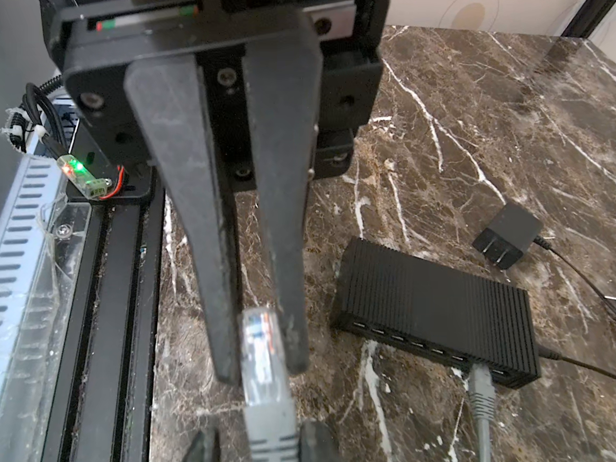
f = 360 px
If I tell someone to run a cable straight from the camera to one object, which needs more cable, the switch or the grey boot?
=> the switch
Moving the center of a region of interest from the switch over to the grey boot, is the horizontal move to the left or right?
=> left
From the camera's view, which side of the gripper is the switch not on, left or right?
=> left
With equal real widths, which would appear narrower in the image: the switch or the grey boot?
=> the switch
